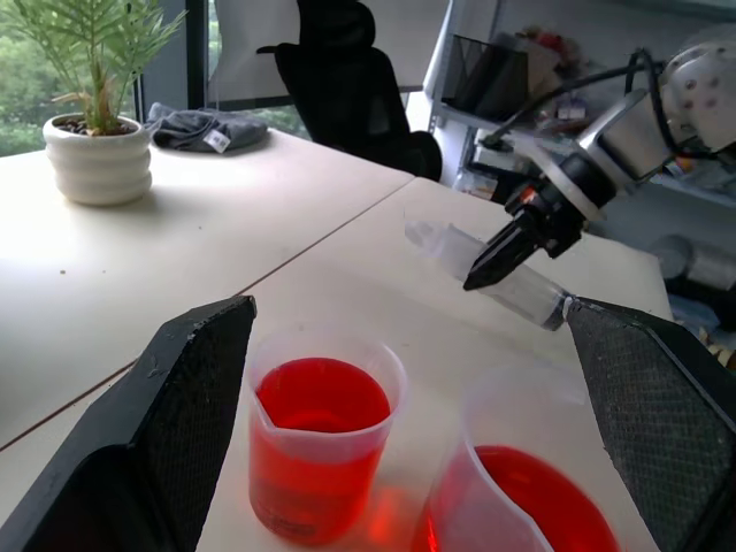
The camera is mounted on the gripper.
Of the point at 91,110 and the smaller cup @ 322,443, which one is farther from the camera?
point at 91,110
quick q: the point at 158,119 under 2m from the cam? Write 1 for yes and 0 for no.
1
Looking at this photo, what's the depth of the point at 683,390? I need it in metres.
0.065
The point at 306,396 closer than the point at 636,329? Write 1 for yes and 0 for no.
0
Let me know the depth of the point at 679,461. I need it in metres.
0.065
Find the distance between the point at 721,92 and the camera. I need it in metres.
0.270
